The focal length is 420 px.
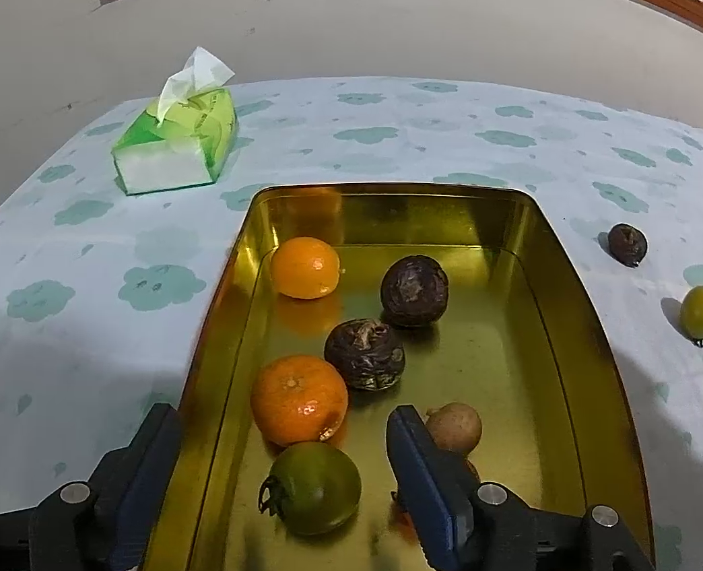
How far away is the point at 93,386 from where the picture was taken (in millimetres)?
198

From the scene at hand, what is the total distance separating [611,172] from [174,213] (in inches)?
17.68

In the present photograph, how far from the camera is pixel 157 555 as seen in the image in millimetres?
105

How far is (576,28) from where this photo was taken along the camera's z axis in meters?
0.649

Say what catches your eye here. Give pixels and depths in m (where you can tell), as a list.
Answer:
- small brown fruit [455, 427]: 0.165 m
- flowered tablecloth [44, 319]: 0.235 m
- tissue pack [179, 144]: 0.326 m
- small green tomato [702, 309]

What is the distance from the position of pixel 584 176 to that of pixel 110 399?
449mm

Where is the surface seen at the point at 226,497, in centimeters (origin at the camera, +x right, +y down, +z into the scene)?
(-5.2, 9.3, 15.8)

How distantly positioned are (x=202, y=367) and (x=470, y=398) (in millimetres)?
129

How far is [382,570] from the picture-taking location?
0.451 feet

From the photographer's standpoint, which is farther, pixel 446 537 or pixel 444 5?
pixel 444 5

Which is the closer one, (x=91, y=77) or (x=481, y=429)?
(x=481, y=429)

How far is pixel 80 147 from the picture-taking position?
0.468 metres

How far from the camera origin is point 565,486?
160mm

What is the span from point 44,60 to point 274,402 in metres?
1.086

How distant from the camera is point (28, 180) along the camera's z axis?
413 mm

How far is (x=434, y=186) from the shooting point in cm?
24.6

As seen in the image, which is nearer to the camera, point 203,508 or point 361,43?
point 203,508

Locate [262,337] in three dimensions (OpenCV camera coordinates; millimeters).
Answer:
(-49, 29, 224)
